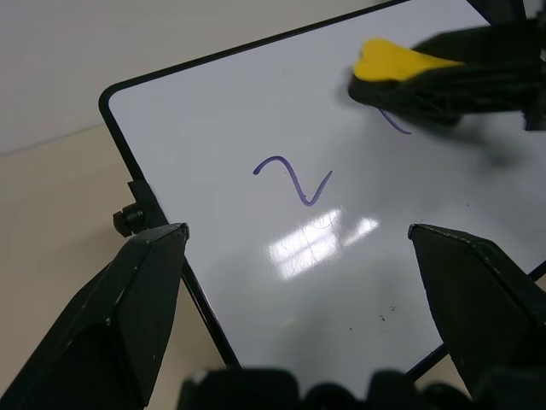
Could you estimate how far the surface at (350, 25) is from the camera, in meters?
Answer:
approx. 0.23 meters
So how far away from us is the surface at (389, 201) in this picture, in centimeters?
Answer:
approx. 18 centimeters
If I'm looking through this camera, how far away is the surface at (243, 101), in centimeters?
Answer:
approx. 19 centimeters
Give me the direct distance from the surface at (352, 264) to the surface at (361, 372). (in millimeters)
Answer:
approx. 48 millimeters
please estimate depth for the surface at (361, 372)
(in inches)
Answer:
approx. 6 inches
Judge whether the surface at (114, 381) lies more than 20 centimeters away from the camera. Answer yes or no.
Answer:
no
